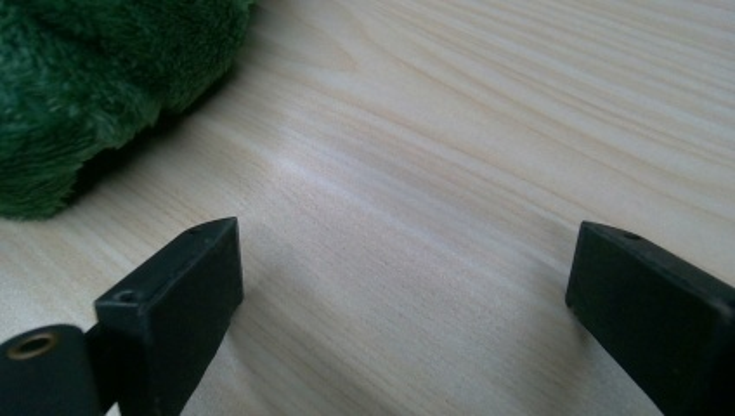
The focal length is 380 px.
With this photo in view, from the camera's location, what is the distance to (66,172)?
10.2cm

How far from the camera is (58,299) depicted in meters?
0.100

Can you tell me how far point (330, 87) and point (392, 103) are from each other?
0.023 m

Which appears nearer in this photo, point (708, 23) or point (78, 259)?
point (78, 259)

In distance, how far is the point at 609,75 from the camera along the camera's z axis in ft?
0.451

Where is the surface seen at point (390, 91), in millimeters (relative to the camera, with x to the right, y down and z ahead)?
(9, -42, 134)

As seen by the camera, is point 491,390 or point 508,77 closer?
point 491,390

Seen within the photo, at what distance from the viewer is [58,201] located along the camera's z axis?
109 millimetres

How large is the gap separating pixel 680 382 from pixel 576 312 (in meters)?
0.034

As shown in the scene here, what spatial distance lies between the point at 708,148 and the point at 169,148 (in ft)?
0.576

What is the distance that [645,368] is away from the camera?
6.6 centimetres

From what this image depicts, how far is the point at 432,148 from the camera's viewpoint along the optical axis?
0.122 metres

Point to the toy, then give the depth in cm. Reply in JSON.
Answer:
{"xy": [85, 85], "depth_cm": 9.4}

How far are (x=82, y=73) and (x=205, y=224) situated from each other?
0.175ft

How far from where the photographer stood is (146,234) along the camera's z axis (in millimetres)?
108

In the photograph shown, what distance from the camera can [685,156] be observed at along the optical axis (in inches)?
4.72

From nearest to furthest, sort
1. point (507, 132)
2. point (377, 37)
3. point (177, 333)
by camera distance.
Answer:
point (177, 333) < point (507, 132) < point (377, 37)

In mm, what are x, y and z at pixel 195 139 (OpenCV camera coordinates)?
(-57, -23, 125)
